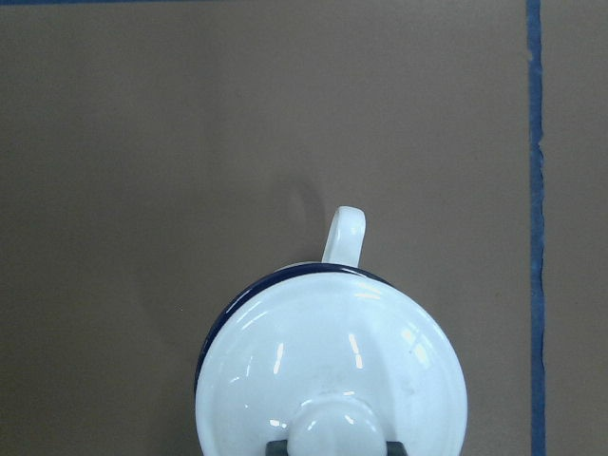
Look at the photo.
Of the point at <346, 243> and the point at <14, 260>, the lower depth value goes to the point at <346, 243>.
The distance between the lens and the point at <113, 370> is 292 mm.
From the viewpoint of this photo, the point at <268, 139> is 291 mm away.
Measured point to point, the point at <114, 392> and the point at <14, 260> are 109 mm apart.
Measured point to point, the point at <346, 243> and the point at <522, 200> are 149 mm apart.
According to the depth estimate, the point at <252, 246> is 292 mm from the camera.
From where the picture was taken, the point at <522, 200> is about 295 mm away.
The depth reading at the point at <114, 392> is 292 mm.
